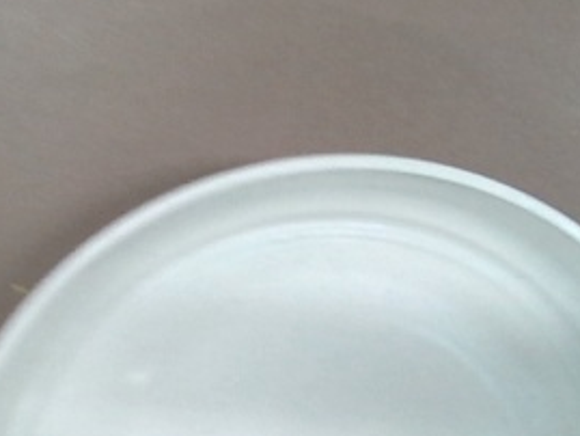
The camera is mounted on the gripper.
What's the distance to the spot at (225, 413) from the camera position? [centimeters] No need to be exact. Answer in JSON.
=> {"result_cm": 22}
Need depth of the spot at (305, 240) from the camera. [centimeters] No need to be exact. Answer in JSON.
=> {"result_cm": 21}
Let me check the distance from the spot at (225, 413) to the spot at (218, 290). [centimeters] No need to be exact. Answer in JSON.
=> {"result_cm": 3}
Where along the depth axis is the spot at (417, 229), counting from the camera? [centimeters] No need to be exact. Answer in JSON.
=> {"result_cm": 21}
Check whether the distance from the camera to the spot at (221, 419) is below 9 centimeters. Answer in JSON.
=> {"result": false}
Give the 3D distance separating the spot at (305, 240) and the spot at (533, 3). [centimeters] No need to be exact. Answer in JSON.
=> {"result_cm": 9}
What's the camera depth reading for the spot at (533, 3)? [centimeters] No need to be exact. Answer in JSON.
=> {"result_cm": 23}
